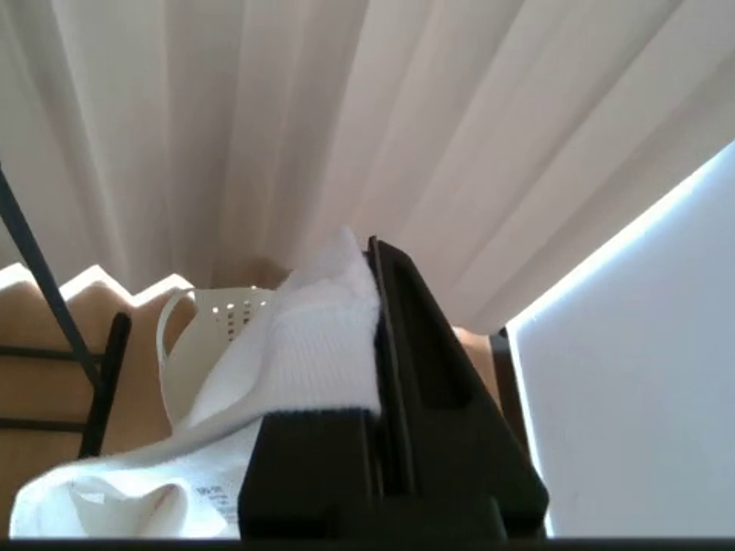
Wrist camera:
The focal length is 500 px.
If I drew a straight line from pixel x=17, y=61 to pixel x=40, y=381, how long would it be? Measure in inches. Round it. Answer: 28
I need to know: is pixel x=40, y=381 over 20 inches from the camera? Answer: Yes.
Distance, pixel x=539, y=369 to pixel x=718, y=254? Measure in inches. Round it. Answer: 20
Identify whichever of pixel x=539, y=369 and pixel x=718, y=254 lies farther from the camera. Answer: pixel x=539, y=369
What's the depth to pixel x=476, y=348? Measure in inches. Round it. Answer: 57
Camera-to-pixel x=446, y=201 range? Measure in inches. Round it. Answer: 39
Which has the larger distance to the camera, pixel x=17, y=61 or pixel x=470, y=256? Answer: pixel x=470, y=256
